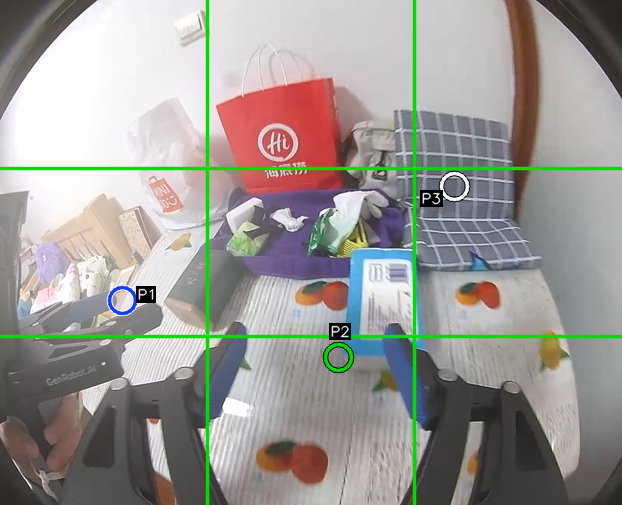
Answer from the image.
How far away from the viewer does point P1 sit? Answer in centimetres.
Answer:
42.3 cm
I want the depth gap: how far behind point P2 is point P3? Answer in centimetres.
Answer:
9.4 cm
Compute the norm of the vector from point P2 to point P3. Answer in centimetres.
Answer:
36.8 cm
